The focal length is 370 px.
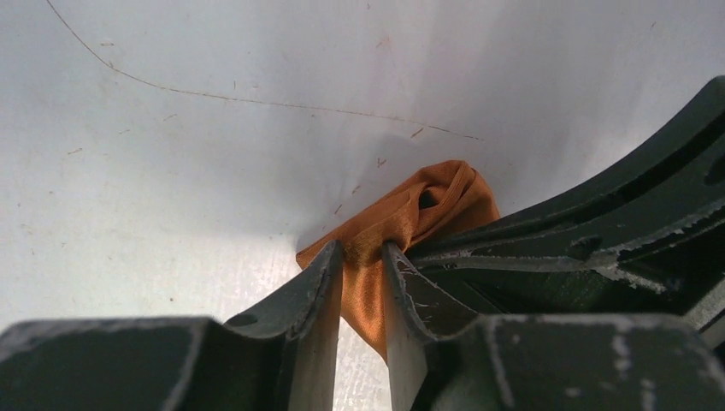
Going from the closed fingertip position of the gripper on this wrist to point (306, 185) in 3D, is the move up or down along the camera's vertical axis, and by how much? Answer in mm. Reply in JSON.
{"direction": "up", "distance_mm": 27}

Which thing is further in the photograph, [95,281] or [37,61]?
[95,281]

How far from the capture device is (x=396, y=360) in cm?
9.6

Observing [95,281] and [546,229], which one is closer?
[546,229]

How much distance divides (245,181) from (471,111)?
98 mm

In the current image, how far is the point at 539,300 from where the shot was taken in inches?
4.70

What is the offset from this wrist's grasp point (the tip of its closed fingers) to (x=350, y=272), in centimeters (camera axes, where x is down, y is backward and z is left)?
(0.9, -0.3, 0.4)

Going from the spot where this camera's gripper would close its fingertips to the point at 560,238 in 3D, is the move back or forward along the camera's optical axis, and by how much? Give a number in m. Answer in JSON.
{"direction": "back", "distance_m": 0.044}

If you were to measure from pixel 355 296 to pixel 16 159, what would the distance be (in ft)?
0.435

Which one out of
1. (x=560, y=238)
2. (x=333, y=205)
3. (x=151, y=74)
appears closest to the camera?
(x=560, y=238)

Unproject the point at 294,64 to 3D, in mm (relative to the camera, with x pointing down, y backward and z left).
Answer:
(-53, -136, 26)

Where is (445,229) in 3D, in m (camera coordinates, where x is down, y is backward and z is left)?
(0.009, -0.152, -0.034)

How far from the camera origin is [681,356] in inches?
1.26

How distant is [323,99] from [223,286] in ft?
0.293

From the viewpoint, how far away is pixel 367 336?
16.3 centimetres

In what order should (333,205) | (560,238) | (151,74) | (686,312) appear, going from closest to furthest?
(686,312), (560,238), (151,74), (333,205)

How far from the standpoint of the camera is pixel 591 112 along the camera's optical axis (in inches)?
6.61

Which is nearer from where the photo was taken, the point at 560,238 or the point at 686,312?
the point at 686,312

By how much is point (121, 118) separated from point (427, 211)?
11.8cm

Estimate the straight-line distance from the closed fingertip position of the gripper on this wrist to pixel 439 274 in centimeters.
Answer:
3.3

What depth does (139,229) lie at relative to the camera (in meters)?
0.143

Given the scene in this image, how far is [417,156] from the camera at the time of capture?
157 millimetres

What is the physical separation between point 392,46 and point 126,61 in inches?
3.73

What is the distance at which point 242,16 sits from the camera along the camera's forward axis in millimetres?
128

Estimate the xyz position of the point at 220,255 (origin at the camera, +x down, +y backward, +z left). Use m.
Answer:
(0.020, -0.153, 0.060)

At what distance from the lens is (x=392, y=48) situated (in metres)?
0.141

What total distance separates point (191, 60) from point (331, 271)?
89mm
